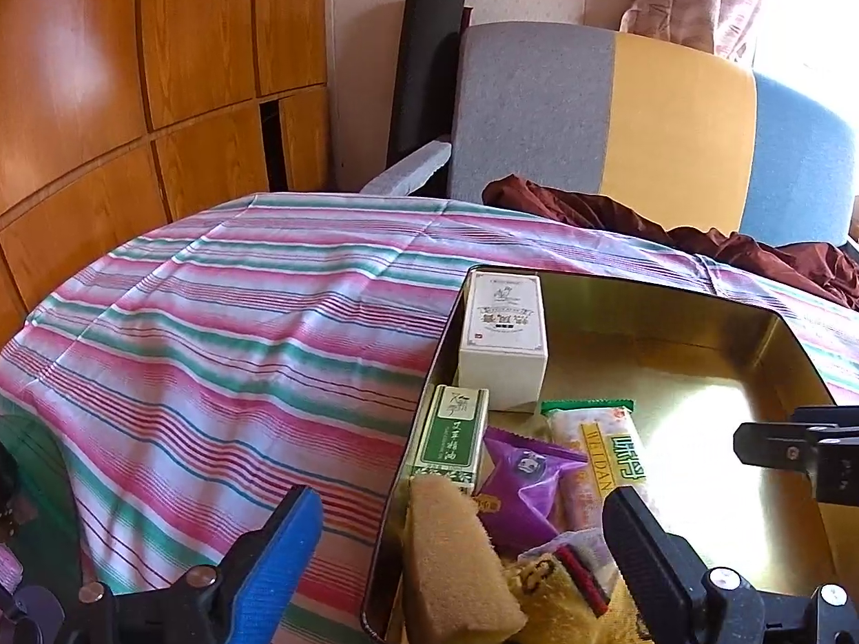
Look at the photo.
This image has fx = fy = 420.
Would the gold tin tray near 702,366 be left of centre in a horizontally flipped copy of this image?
yes
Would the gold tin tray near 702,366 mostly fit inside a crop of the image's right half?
yes
